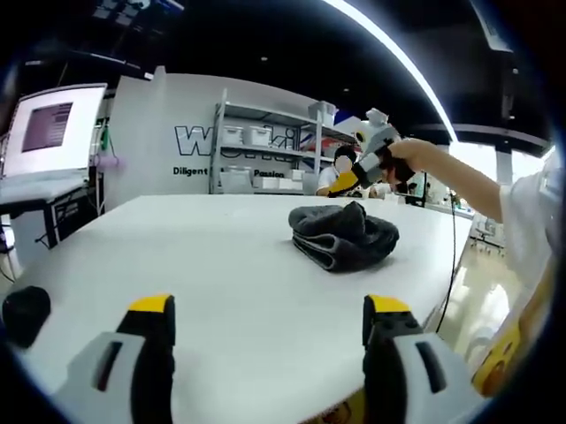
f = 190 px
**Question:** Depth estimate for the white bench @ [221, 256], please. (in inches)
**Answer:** approximately 12.2 in

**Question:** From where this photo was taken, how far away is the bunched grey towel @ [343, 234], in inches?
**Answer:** approximately 11.4 in

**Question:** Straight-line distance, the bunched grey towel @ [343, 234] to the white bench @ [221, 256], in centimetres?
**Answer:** approximately 20.9 cm

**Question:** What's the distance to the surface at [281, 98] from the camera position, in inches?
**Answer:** approximately 113.9 in

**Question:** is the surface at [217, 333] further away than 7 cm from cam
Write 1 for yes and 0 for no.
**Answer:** 1

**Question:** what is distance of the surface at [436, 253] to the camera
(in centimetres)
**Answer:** approximately 33.7 cm

